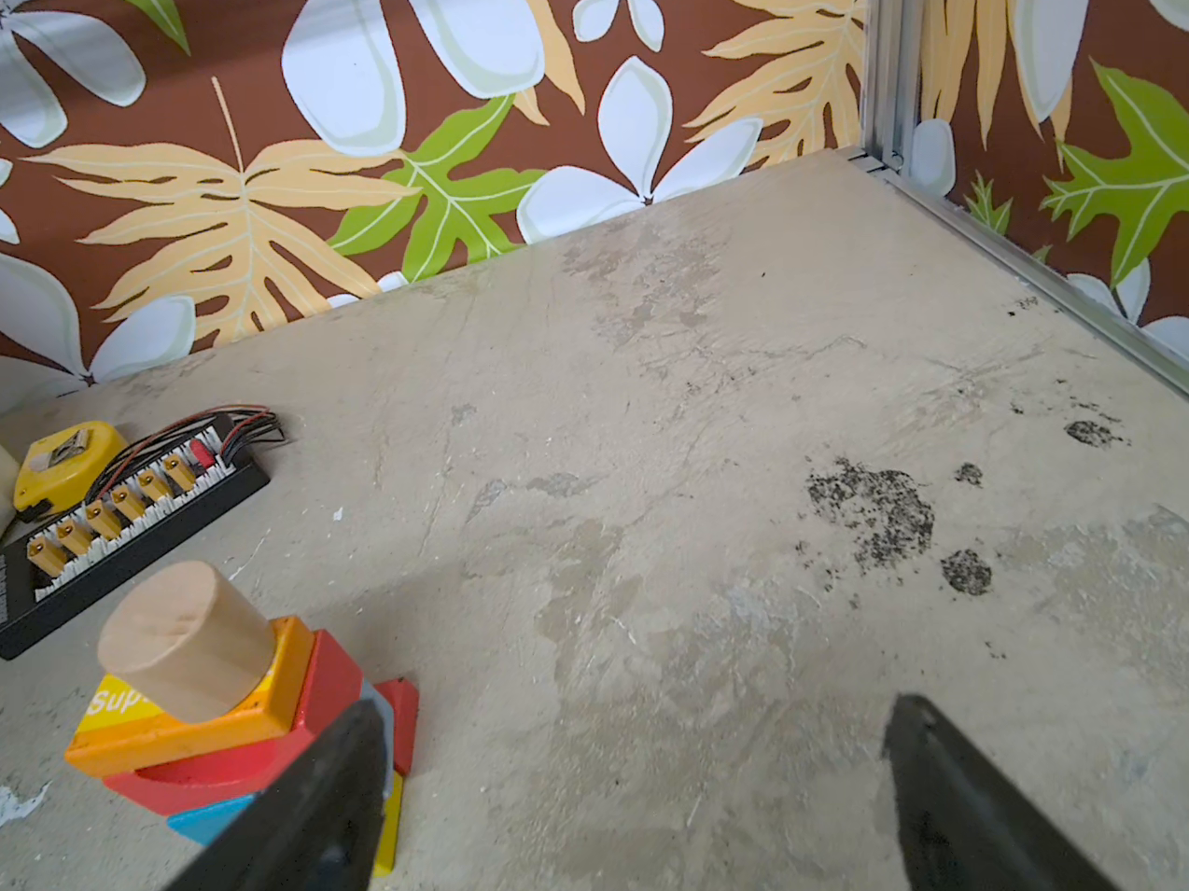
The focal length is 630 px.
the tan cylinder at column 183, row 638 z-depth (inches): 6.1
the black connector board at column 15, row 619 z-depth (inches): 12.3
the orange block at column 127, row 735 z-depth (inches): 6.8
